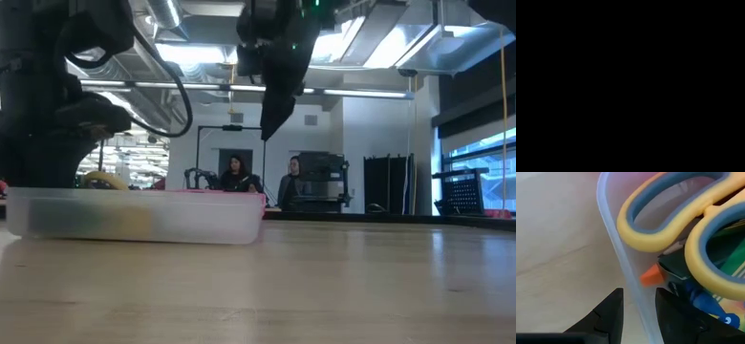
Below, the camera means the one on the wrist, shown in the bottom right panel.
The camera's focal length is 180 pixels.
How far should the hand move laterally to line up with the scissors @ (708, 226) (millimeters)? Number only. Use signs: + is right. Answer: 26
